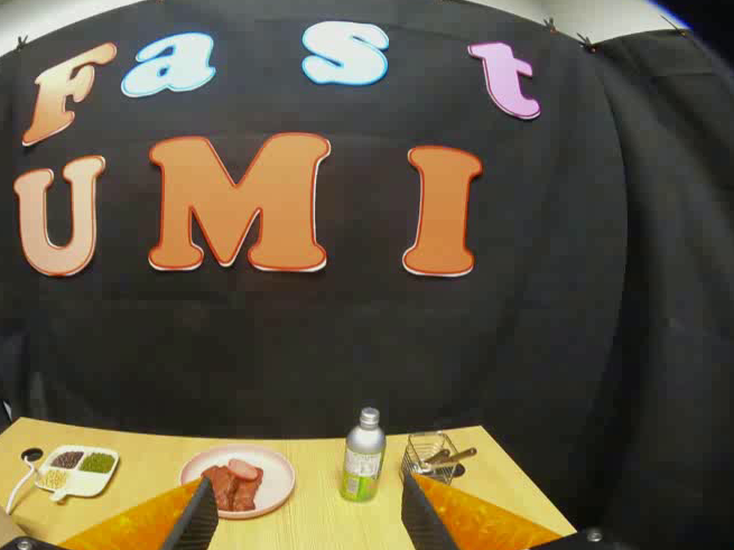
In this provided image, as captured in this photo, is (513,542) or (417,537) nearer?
(513,542)

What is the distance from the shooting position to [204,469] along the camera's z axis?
532 millimetres

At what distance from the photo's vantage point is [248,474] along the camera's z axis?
0.513 m

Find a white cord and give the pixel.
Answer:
[14,493]

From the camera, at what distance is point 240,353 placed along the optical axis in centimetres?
73.8

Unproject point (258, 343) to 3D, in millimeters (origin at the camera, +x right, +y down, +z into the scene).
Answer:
(-229, 163, 740)

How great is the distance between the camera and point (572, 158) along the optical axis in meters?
0.793

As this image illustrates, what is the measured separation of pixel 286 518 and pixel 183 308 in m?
0.526

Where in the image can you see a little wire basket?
(428, 449)

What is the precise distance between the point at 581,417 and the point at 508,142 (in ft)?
2.759

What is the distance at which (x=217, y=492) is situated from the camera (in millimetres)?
450

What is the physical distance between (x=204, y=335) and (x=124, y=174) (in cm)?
45.4

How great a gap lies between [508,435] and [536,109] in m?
0.959

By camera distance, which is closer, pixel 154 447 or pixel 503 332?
pixel 154 447

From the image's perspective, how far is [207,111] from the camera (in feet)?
2.139

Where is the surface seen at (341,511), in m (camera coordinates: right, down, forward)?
(-0.027, 0.436, 0.480)

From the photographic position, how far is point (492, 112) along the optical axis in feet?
2.466

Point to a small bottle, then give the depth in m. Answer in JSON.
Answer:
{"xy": [363, 458], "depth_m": 0.483}

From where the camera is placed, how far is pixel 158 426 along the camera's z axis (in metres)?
0.729

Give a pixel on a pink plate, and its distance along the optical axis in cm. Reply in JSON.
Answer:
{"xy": [268, 491], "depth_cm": 50.6}

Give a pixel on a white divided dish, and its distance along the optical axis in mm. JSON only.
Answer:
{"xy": [82, 472], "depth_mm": 418}
